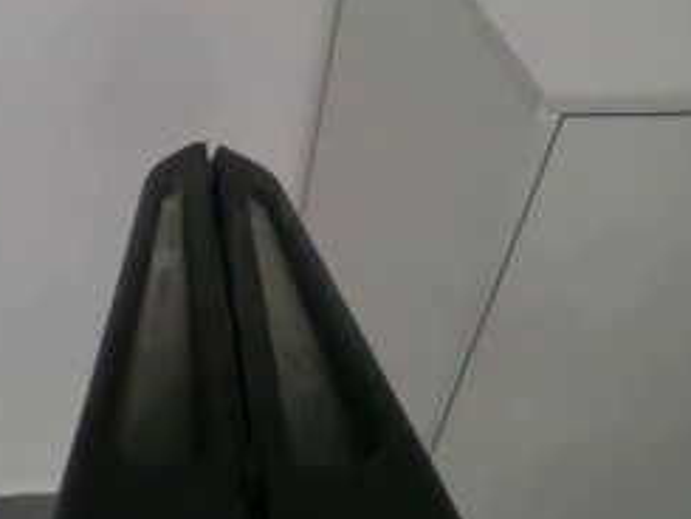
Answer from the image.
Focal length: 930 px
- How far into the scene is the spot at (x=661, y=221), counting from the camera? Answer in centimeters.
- Maybe 47.5 cm.
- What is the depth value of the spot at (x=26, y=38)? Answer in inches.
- It's about 25.9 in away.
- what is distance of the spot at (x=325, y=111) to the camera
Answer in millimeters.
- I'd say 747 mm.
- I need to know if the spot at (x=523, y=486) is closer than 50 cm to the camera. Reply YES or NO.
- NO.
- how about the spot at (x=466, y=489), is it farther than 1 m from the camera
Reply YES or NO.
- NO.
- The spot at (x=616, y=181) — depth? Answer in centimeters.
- The depth is 44.8 cm.
